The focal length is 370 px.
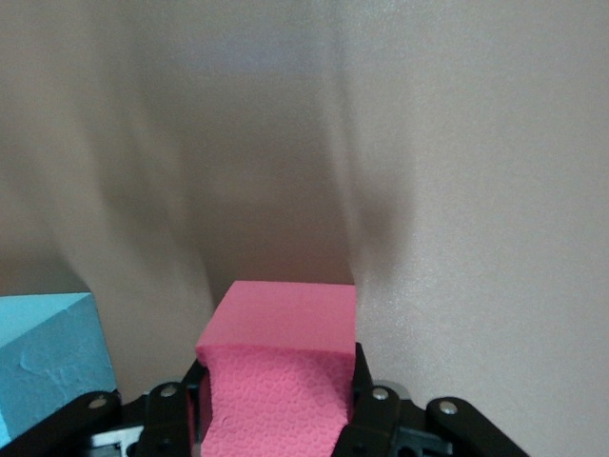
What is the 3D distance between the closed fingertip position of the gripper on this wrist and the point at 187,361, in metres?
0.063

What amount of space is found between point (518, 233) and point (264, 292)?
0.116 m

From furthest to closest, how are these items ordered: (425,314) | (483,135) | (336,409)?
(425,314)
(483,135)
(336,409)

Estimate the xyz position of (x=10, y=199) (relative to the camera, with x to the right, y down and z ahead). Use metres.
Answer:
(-0.147, -0.016, 0.181)

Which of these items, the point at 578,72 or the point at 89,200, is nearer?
the point at 578,72

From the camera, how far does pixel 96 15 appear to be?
15.5 centimetres

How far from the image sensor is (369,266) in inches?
6.79

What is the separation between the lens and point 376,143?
15.8cm

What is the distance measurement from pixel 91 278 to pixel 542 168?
0.719 ft

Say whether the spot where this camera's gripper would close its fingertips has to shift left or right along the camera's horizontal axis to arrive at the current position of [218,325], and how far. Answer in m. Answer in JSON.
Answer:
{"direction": "left", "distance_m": 0.024}

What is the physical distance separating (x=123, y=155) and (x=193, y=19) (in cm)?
6.8

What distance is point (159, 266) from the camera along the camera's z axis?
18.3cm

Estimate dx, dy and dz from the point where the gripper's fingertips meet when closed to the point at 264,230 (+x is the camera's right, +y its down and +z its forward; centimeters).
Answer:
(-1.0, -6.3, 0.9)

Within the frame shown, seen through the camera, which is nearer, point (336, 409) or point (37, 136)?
point (336, 409)

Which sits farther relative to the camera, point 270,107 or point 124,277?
point 124,277

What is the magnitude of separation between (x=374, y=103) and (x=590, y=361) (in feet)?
0.520

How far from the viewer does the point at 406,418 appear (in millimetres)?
110

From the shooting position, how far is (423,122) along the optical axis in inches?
6.05

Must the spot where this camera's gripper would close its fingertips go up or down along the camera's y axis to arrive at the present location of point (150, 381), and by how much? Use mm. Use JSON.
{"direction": "down", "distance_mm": 20}

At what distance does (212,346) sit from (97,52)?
0.135 metres

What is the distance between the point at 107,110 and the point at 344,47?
0.109 meters

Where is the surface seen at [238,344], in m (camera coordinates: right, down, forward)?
(-0.024, 0.039, 0.129)

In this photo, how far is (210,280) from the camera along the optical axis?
7.18 inches

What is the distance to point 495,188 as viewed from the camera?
0.158 metres

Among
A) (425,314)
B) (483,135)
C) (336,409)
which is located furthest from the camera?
(425,314)

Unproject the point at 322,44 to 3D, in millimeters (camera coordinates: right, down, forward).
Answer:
(6, -77, 150)

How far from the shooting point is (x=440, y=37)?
14.5 cm
